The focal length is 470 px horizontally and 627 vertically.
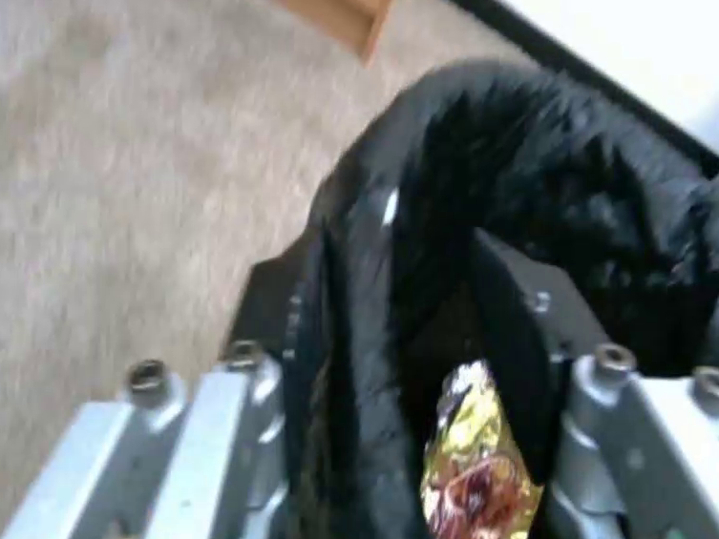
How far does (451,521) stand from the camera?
1.008 ft

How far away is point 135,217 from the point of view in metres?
0.41

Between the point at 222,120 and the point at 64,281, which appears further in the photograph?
the point at 222,120

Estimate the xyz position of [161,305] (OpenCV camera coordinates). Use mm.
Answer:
(-161, 22, 381)

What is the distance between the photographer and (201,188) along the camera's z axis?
45.4 centimetres

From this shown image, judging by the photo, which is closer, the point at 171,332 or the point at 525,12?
the point at 171,332

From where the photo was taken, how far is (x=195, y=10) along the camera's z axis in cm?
57.6

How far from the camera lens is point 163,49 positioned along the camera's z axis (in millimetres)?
520

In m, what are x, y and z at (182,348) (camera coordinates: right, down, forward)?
(-0.140, 0.047, 0.371)

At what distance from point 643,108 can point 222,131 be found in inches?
36.18

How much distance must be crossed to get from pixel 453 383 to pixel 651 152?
0.16m

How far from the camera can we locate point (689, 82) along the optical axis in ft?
3.14

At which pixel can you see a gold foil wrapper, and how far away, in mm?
(476,474), 309 mm

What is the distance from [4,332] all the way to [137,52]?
273 millimetres

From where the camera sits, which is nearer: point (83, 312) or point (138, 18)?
point (83, 312)

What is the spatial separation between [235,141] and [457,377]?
31.7 cm

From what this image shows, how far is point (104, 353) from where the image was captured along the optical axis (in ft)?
1.13

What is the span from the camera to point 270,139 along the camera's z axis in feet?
1.73
